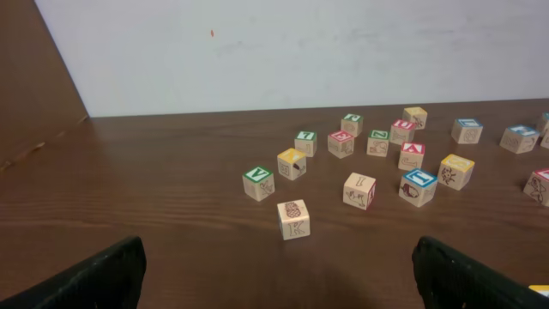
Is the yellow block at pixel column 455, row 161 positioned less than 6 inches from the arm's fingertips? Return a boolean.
False
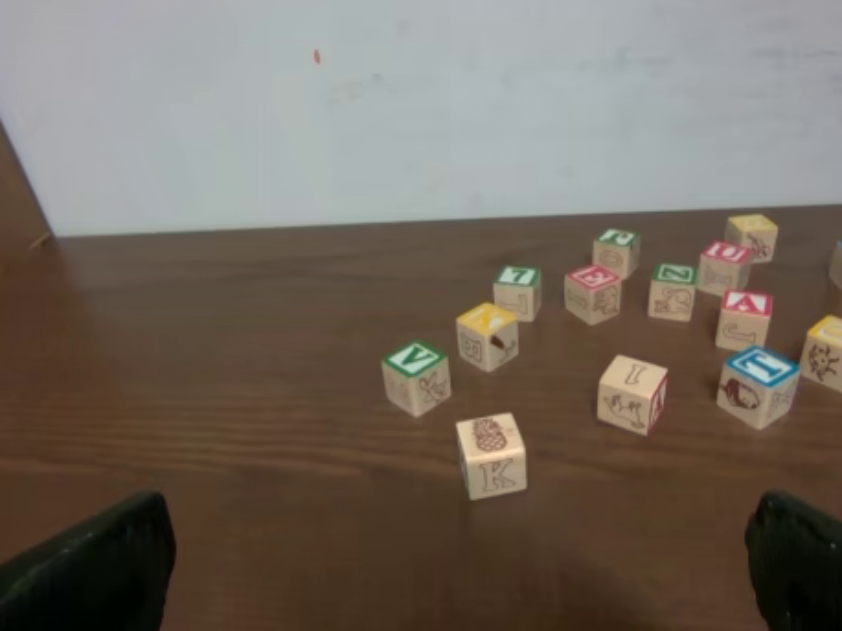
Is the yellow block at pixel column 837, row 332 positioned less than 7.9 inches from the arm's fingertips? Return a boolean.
False
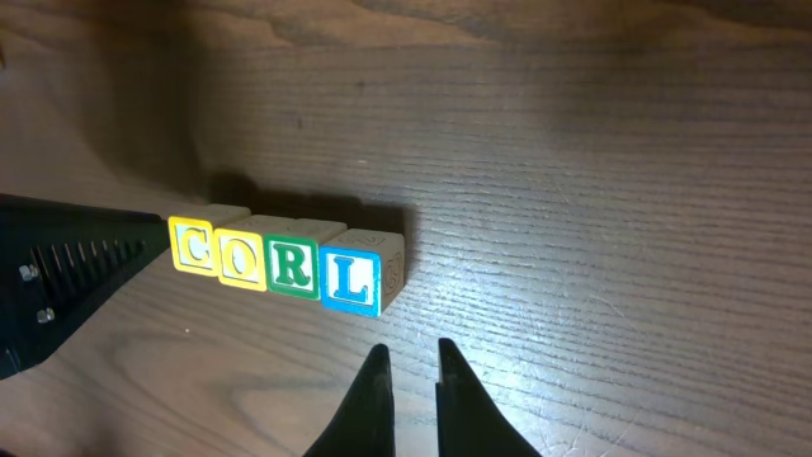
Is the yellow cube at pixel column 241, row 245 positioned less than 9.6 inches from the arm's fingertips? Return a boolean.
True
